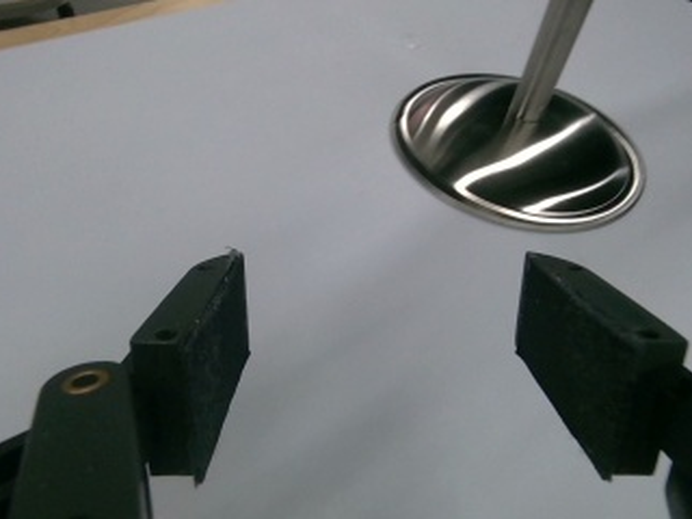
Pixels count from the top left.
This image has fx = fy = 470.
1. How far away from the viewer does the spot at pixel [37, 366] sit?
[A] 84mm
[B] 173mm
B
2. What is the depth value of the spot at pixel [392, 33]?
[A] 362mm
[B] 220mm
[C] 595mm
A
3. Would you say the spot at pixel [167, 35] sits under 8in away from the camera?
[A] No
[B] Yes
A
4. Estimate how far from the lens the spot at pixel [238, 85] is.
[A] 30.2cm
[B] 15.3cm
A
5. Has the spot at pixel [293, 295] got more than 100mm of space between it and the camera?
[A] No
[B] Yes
B
